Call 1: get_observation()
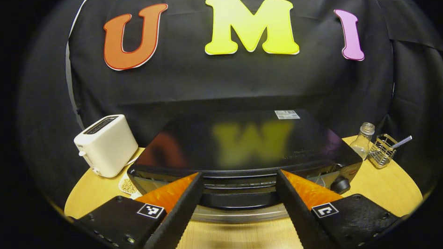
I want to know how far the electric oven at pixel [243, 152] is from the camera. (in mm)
185

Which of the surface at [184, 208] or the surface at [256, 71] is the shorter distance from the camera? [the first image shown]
surface at [184, 208]

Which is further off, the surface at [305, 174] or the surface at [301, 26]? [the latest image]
surface at [301, 26]

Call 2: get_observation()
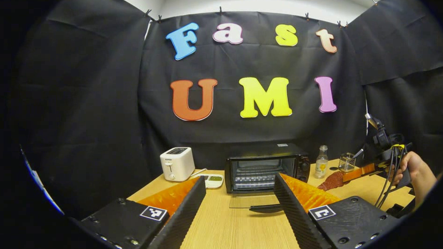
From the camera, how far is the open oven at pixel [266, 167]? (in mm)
720

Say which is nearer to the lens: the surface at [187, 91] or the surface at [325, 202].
surface at [325, 202]

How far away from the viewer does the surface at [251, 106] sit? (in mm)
898

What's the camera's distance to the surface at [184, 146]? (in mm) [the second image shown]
934

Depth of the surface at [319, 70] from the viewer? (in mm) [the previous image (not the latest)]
424

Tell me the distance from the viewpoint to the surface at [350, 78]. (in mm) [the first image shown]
418

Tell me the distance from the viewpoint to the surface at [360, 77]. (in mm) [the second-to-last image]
407

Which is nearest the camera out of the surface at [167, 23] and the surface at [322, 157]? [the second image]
surface at [322, 157]

